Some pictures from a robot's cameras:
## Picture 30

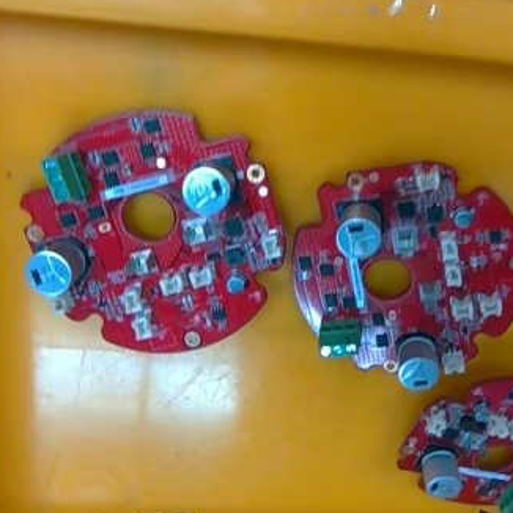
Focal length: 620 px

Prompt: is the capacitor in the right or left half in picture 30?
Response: right

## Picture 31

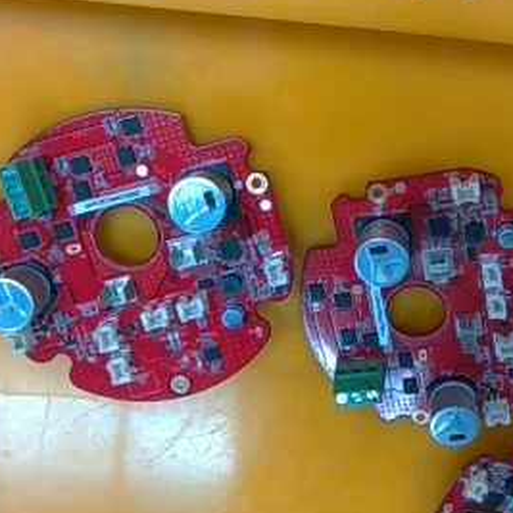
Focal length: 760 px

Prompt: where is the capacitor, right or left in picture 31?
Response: left

